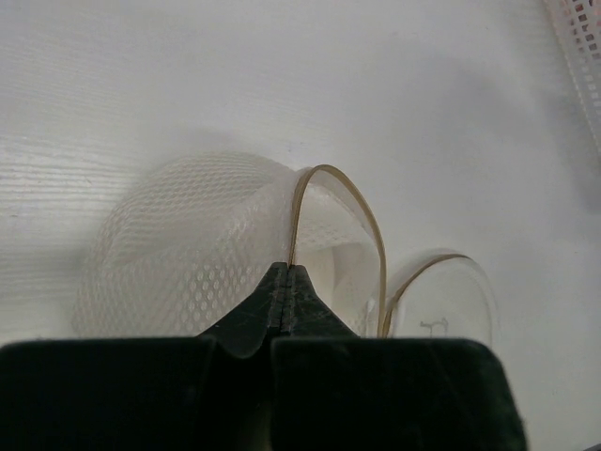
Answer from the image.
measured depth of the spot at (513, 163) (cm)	36.1
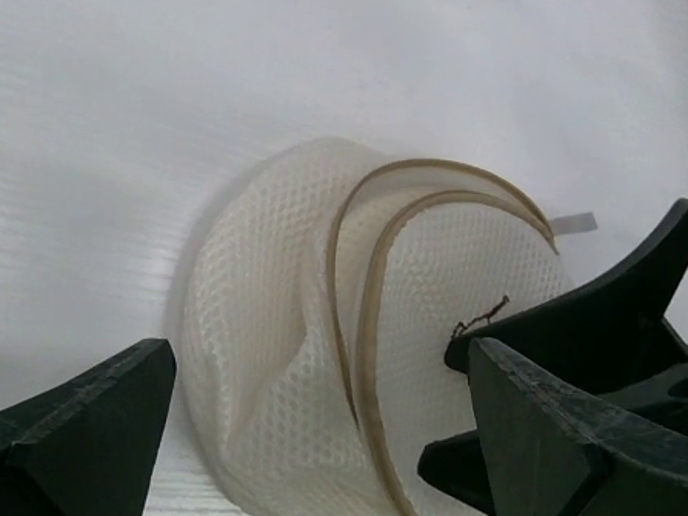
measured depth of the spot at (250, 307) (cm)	24.5
